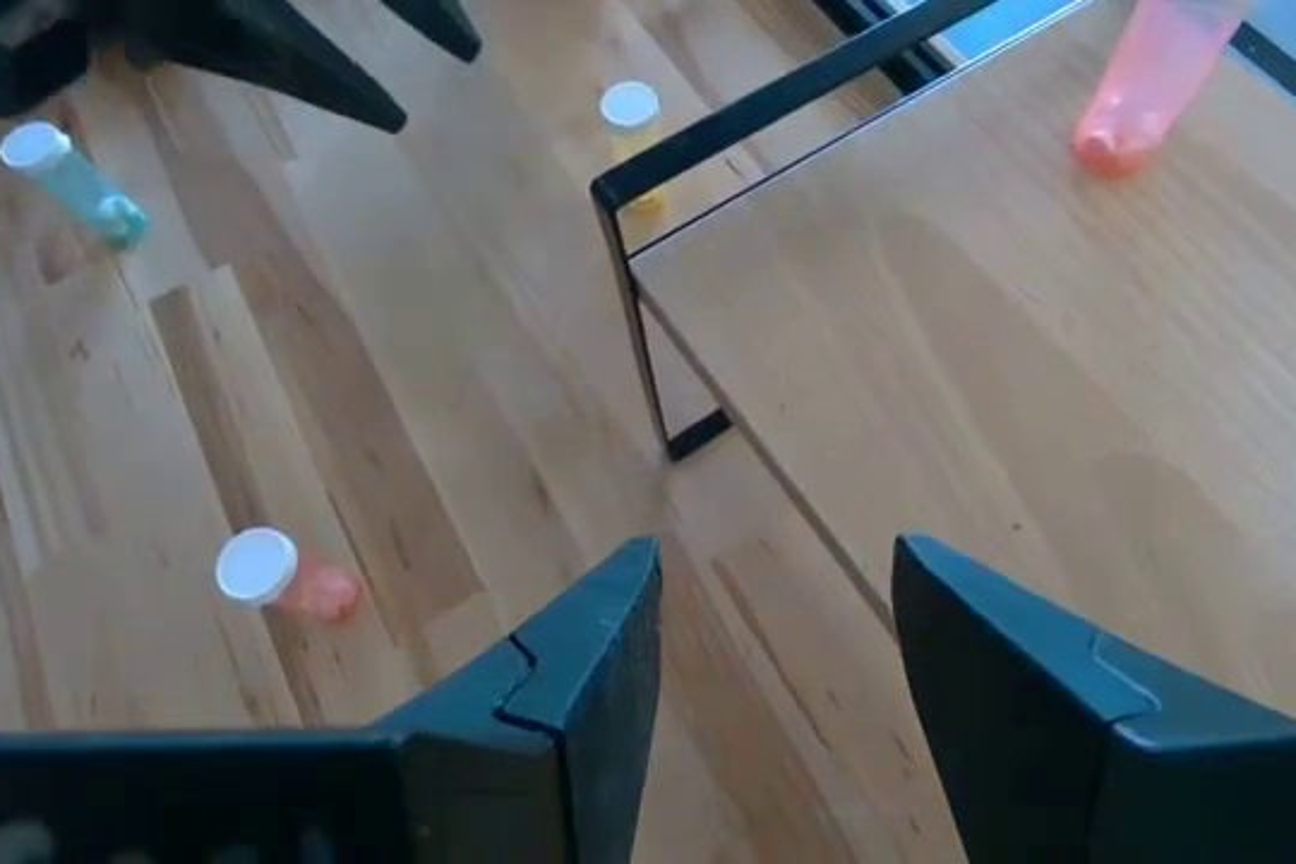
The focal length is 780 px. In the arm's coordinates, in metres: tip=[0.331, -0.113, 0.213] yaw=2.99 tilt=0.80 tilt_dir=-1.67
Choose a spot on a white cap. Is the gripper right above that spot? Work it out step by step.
White cap: at (255, 565)
Where the gripper would land: (778, 719)
Offset right in the picture ≈ -0.186 m
Offset up in the picture ≈ 0.046 m
Picture right, in the arm's axes = (cos(yaw), sin(yaw)) = (cos(2.99), sin(2.99)) = (-0.989, 0.151)
Picture up, in the arm's axes = (-sin(yaw), cos(yaw)) = (-0.151, -0.989)
Move = offset right × picture right + offset up × picture up = -0.186 × (-0.989, 0.151) + 0.046 × (-0.151, -0.989) = (0.177, -0.074) m
Goal = tip + move = (0.331, -0.113) + (0.177, -0.074) = (0.508, -0.187) m
Length of the move = √(0.177² + (-0.074)²) = 0.192 m
Lined up (within 0.02 m)? 0.192 ≥ 0.02, so no
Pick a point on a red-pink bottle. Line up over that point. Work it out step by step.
Red-pink bottle: at (1129, 92)
Where the gripper would land: (778, 719)
Offset right in the picture ≈ 0.097 m
Offset up in the picture ≈ 0.141 m
Picture right, in the arm's axes = (cos(yaw), sin(yaw)) = (cos(2.99), sin(2.99)) = (-0.989, 0.151)
Picture up, in the arm's axes = (-sin(yaw), cos(yaw)) = (-0.151, -0.989)
Move = offset right × picture right + offset up × picture up = 0.097 × (-0.989, 0.151) + 0.141 × (-0.151, -0.989) = (-0.117, -0.125) m
Goal = tip + move = (0.331, -0.113) + (-0.117, -0.125) = (0.214, -0.238) m
Length of the move = √((-0.117)² + (-0.125)²) = 0.171 m
Lined up before the move (within 0.02 m)? 0.171 ≥ 0.02, so no
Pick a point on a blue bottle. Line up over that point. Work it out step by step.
Blue bottle: at (37, 152)
Where the gripper would land: (778, 719)
Offset right in the picture ≈ -0.339 m
Offset up in the picture ≈ 0.244 m
Picture right, in the arm's axes = (cos(yaw), sin(yaw)) = (cos(2.99), sin(2.99)) = (-0.989, 0.151)
Picture up, in the arm's axes = (-sin(yaw), cos(yaw)) = (-0.151, -0.989)
Move = offset right × picture right + offset up × picture up = -0.339 × (-0.989, 0.151) + 0.244 × (-0.151, -0.989) = (0.298, -0.293) m
Goal = tip + move = (0.331, -0.113) + (0.298, -0.293) = (0.629, -0.406) m
Length of the move = √(0.298² + (-0.293)²) = 0.418 m
Lined up before the move (within 0.02 m)? 0.418 ≥ 0.02, so no
